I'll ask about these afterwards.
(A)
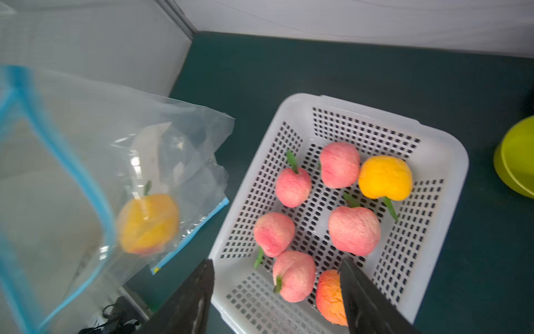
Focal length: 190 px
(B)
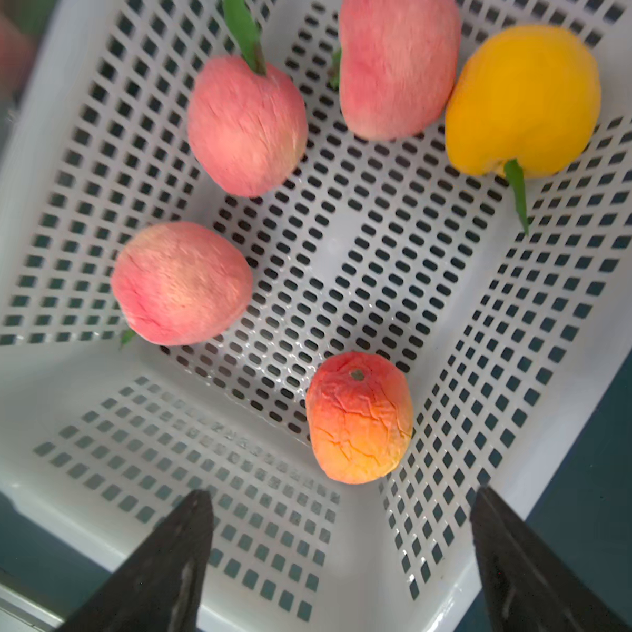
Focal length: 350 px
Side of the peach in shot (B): left.
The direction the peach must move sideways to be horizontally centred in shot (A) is left.
